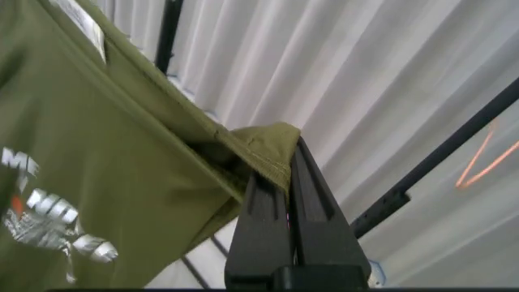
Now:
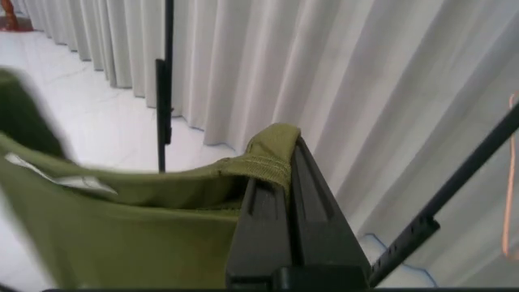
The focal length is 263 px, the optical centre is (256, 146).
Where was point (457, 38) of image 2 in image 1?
[459, 46]
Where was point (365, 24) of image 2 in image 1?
[376, 15]
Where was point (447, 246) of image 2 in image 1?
[404, 243]
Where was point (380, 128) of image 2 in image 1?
[369, 120]
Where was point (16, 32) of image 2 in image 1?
out of view
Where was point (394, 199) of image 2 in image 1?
[366, 191]
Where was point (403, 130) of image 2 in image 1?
[389, 126]
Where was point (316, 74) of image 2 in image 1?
[319, 56]
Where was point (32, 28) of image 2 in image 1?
out of view
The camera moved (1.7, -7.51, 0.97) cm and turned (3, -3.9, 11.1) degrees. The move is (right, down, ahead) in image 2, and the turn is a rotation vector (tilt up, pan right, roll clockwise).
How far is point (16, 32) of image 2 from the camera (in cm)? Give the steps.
In image 1: out of view, so can't triangulate
Depth ≈ 235.9 cm
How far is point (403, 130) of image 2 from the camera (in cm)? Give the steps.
In image 1: (389, 126)
Lens distortion: small
Corrected for the turn = (389, 126) rotated by (-3, 3.9, -11.1) degrees = (406, 111)
Shift in y = 111 − 130 = -19 px
Pixels from centre = 111 − 146 = -35 px
Depth = (focal length × move down − pixels from centre × move ahead) / shift = (263 × (-7.51) − (-35) × 0.97) / (-19) = (-1975.13 − (-33.95)) / (-19) = -1941.18 / (-19) = 102.2 cm
